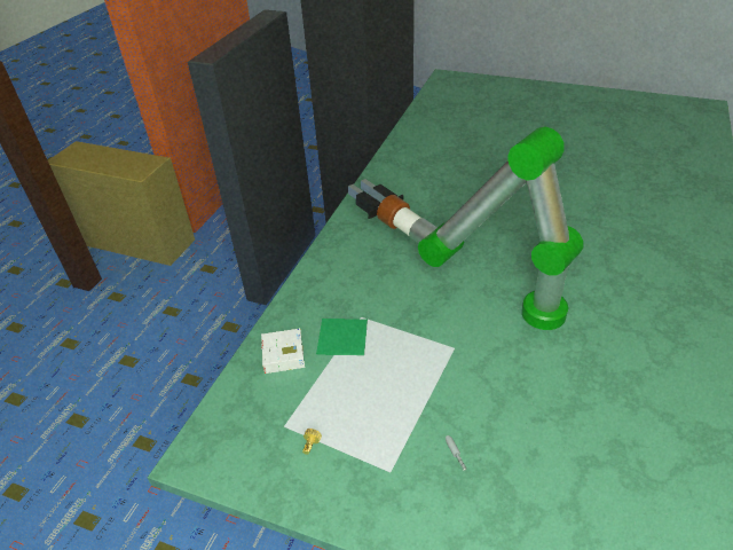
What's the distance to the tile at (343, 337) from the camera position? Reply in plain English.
The tile at (343, 337) appears at a camera distance of 45.9 inches.
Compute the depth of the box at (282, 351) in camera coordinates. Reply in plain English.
The range from the camera to the box at (282, 351) is 43.9 inches.
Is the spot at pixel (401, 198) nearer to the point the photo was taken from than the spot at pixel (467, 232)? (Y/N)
N.
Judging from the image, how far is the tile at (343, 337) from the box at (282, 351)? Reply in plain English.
The 3D distance between the tile at (343, 337) and the box at (282, 351) comes to 4.9 inches.
